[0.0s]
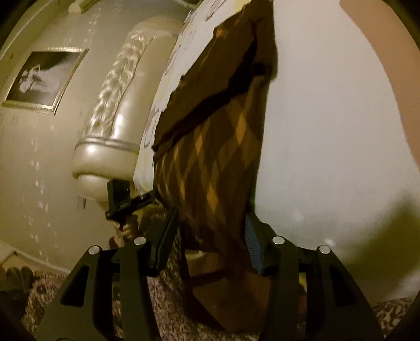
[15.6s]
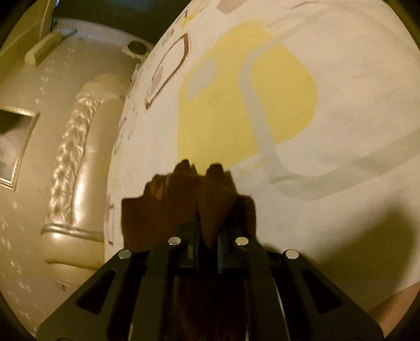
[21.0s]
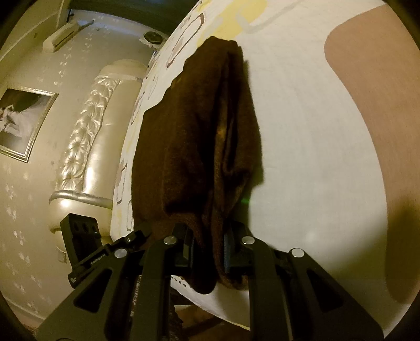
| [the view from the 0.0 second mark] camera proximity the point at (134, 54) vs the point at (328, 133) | The point at (328, 133) |
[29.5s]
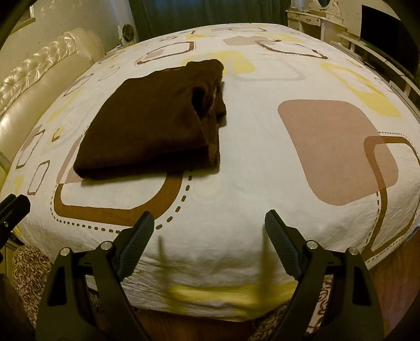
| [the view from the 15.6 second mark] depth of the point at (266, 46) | 13.0cm |
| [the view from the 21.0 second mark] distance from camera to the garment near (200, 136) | 10.9cm |
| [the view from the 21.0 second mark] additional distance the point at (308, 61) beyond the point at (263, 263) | 2.1cm |
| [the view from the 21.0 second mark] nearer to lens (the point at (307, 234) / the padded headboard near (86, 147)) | The point at (307, 234) |
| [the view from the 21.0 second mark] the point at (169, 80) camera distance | 40.5cm |
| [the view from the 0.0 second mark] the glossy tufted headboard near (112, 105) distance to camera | 108.3cm |
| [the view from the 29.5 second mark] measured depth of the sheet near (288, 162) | 15.6cm |
